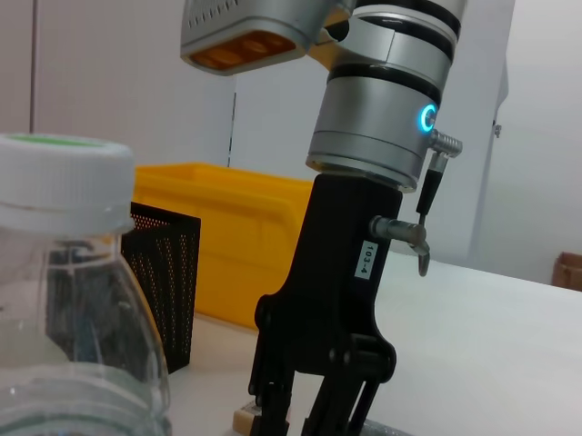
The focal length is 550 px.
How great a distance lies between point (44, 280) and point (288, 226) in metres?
0.332

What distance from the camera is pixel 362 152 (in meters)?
0.271

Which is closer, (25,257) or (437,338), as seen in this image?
(25,257)

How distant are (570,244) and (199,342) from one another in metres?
2.358

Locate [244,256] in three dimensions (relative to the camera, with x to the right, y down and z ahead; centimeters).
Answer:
(-3.5, 3.1, 47.2)

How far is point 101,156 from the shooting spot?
0.383ft

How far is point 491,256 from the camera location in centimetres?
251.3

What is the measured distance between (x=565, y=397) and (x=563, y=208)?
7.242 feet

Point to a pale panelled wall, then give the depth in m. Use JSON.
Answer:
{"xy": [108, 82], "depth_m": 0.641}

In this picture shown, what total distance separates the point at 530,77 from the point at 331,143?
7.758 ft

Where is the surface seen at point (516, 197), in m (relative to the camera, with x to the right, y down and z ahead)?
(1.017, -0.102, 2.447)

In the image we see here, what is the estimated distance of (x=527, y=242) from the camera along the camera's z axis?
8.086ft

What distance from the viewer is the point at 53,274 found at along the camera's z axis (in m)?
0.119

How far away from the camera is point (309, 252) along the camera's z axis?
287 millimetres

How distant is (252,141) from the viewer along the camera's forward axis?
91.3 centimetres

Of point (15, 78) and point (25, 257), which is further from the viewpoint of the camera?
point (15, 78)

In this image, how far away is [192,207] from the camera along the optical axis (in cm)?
48.3

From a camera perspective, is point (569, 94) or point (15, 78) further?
point (569, 94)
